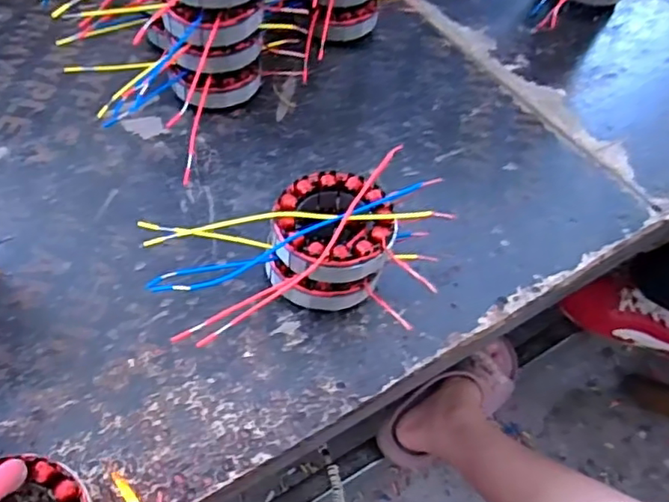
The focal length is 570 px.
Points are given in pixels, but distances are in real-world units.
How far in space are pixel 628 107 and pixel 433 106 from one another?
19.1 centimetres

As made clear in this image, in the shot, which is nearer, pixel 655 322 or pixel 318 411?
pixel 318 411

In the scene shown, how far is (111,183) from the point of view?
1.595 ft

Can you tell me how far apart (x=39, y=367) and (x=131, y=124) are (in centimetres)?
25.3

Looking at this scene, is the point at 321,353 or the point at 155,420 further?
the point at 321,353

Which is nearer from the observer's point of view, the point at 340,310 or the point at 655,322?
the point at 340,310

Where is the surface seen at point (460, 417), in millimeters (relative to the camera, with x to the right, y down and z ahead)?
(144, 197, 678)

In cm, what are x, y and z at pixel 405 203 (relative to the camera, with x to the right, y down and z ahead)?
(5.8, -3.7, 52.0)

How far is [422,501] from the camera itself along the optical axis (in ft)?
2.91

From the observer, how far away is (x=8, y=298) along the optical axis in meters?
0.40

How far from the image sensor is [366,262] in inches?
15.80

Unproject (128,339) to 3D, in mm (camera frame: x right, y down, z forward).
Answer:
(-150, 64, 396)

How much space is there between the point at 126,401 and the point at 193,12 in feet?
1.05

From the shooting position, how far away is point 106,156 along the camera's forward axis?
50.3 cm

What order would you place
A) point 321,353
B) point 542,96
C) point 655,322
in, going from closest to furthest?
1. point 321,353
2. point 542,96
3. point 655,322

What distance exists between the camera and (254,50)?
1.781 ft

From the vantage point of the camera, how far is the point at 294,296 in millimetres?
429

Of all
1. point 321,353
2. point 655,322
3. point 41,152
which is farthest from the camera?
point 655,322

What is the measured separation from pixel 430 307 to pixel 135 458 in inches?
9.54

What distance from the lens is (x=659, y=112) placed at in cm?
62.5

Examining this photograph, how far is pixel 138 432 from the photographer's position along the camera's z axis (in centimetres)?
35.3

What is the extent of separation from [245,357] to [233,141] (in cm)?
22.3

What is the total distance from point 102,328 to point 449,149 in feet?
1.15
